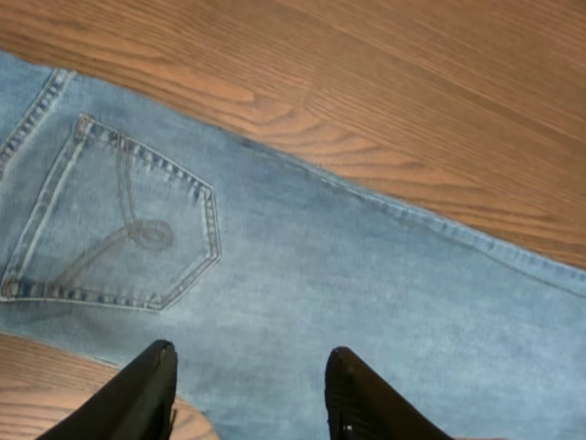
Query: i want the back pocket at pixel (119, 246) where the jeans at pixel (86, 225) is. how far left/right, up/down and forward/back in camera terms?
Result: Left by 2.4 centimetres, up by 1.7 centimetres and back by 0.7 centimetres
Query: In terms of width, is the back pocket at pixel (119, 246) smaller than 6 centimetres?
Result: Nope
